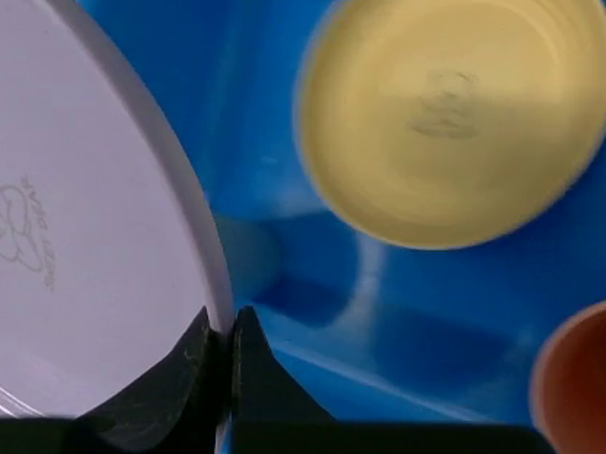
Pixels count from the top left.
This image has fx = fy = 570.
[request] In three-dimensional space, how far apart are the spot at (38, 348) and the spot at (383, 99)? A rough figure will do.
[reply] Around 29 cm, point to point.
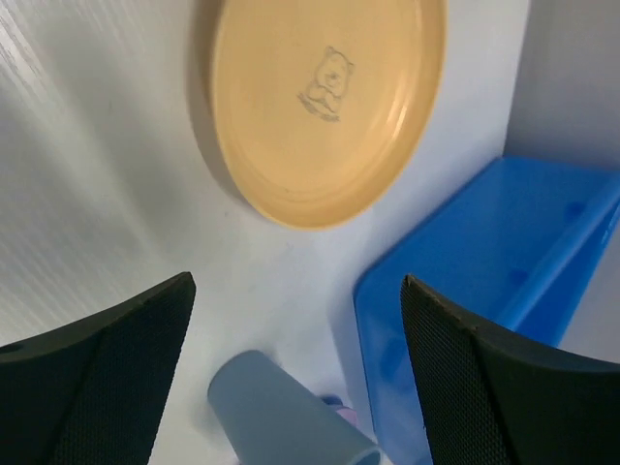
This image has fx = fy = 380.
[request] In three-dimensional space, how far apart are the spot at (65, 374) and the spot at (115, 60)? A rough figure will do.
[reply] Around 15 cm, point to point.
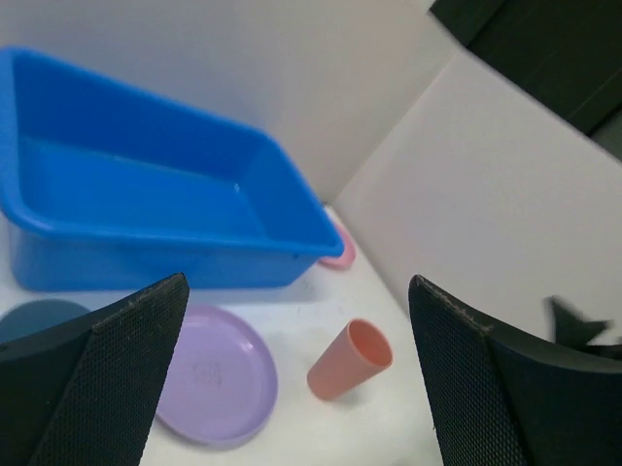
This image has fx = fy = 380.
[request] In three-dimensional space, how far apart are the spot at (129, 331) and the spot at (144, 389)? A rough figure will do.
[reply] Around 2 cm, point to point.
